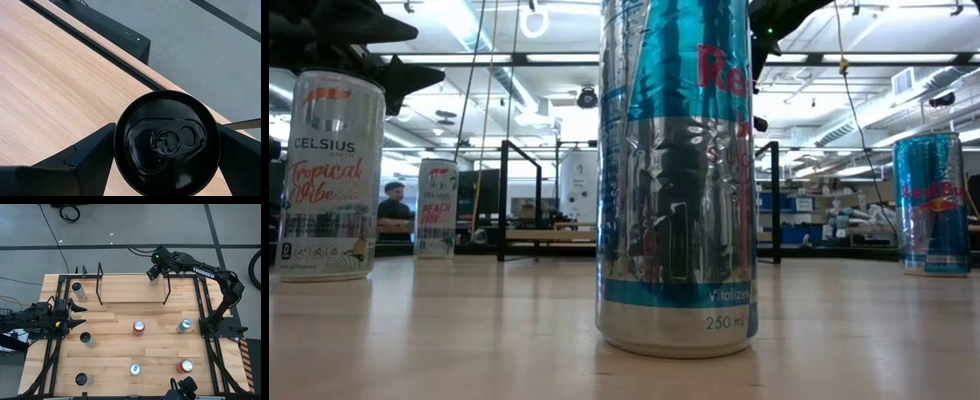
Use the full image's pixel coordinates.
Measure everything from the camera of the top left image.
Query: Tell me the gap between the fingertips and the black-topped can at (166, 142). Answer in centimetres. Answer in a sentence.
Result: The distance separating the black-topped can at (166, 142) from the fingertips is 1.8 centimeters.
